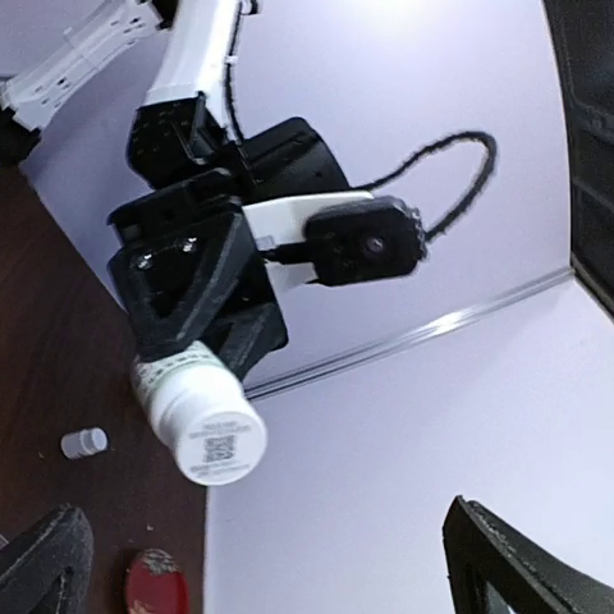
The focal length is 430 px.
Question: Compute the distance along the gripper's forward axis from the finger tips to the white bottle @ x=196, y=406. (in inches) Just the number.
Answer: 1

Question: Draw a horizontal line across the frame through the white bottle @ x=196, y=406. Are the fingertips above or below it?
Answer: below

